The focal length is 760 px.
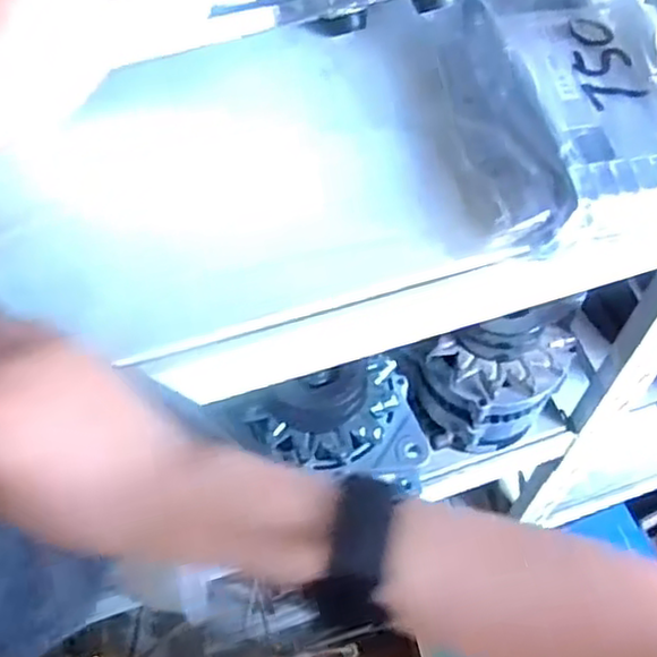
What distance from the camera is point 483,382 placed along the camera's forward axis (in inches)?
24.42

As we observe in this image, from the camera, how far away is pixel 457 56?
1.508ft

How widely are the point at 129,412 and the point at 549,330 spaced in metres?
0.412

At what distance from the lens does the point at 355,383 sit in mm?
602

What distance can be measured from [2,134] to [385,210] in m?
0.232

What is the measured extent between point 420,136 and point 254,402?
254mm

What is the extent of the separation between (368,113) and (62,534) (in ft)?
0.981

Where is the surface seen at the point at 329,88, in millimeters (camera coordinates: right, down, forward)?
(1, -153, 487)

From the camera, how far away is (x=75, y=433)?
0.302 m

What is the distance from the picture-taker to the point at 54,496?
0.965 feet

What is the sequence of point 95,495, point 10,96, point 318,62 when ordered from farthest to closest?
point 318,62
point 95,495
point 10,96

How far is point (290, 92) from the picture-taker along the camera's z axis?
493mm

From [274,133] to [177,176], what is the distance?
66 millimetres

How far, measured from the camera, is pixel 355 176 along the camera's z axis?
1.492 ft

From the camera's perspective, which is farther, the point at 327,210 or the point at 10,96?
the point at 327,210

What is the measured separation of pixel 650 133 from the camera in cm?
40.5

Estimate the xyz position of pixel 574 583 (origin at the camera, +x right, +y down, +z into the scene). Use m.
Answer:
(0.094, 0.097, 0.285)

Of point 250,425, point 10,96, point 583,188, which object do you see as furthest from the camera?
point 250,425

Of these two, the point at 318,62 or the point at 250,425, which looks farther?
the point at 250,425

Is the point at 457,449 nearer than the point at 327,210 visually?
No

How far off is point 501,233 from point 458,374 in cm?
24.4

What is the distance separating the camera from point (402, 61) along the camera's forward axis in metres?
0.477

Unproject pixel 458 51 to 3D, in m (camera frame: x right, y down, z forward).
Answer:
(0.080, -0.170, 0.461)
